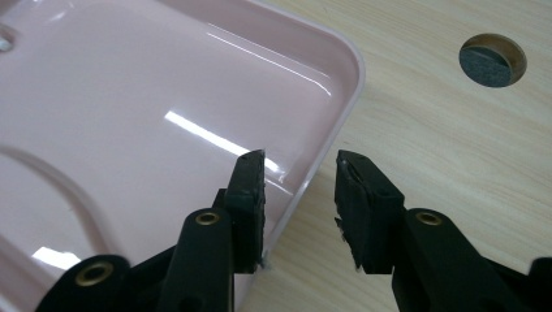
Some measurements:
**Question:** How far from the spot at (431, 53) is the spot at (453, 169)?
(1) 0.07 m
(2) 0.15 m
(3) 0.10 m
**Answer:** 3

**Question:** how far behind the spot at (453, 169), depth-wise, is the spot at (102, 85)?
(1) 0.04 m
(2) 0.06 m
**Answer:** 1

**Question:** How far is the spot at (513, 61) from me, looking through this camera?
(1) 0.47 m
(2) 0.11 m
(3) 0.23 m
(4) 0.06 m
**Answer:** 3

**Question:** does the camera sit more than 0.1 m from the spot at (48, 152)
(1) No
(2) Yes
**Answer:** 2

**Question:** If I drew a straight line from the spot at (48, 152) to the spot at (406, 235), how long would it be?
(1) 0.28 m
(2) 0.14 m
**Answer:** 1

